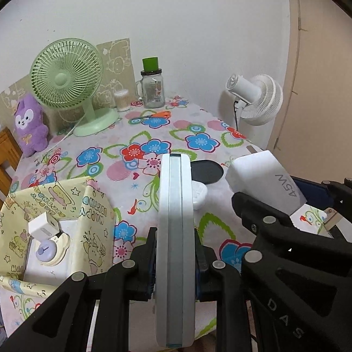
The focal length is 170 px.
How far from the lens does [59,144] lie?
1.538ft

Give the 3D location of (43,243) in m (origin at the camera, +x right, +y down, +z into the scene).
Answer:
(-0.222, 0.108, 0.197)

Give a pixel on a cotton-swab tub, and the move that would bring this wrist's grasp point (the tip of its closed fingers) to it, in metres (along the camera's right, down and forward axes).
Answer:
(122, 100), offset (-0.191, -0.331, 0.425)

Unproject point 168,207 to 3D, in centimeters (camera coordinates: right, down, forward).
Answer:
(-0.4, 1.8, 9.6)

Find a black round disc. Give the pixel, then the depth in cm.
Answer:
[206, 173], 30.9 cm

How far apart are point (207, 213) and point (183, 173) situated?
0.176m

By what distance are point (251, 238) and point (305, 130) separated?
1.183 m

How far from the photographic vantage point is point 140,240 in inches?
9.36

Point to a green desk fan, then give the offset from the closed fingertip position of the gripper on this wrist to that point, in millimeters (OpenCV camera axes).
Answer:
(68, 80), offset (-265, -295, 180)

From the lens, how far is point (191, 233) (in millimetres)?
86

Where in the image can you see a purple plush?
(29, 125)

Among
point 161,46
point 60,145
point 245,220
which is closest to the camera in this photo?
point 245,220

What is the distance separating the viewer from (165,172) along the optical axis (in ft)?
0.363

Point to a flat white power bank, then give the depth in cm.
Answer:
[175, 243], 8.3 cm

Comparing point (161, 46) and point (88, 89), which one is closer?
point (88, 89)

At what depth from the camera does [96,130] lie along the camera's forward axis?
1.576ft

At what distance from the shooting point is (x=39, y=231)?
0.191 meters

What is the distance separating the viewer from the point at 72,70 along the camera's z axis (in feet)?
0.967

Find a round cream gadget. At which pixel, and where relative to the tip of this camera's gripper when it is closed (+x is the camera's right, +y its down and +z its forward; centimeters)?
[49, 250], offset (-20.1, 7.0, 6.3)

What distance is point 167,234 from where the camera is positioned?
8.6 cm

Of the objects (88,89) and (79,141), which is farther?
(79,141)

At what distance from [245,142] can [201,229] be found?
273 mm
